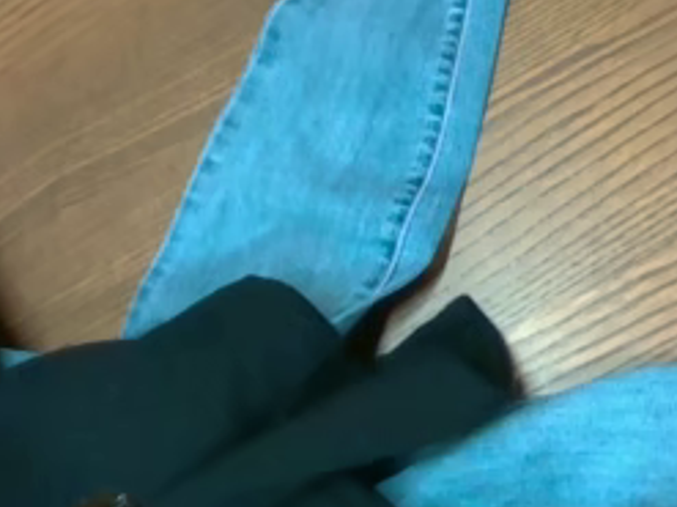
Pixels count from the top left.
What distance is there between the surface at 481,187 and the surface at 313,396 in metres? Approx. 0.149m
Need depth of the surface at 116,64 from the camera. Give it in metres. Approx. 0.574m
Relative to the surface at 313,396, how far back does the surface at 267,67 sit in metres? Approx. 0.101m
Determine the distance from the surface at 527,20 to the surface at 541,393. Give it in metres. Approx. 0.214m
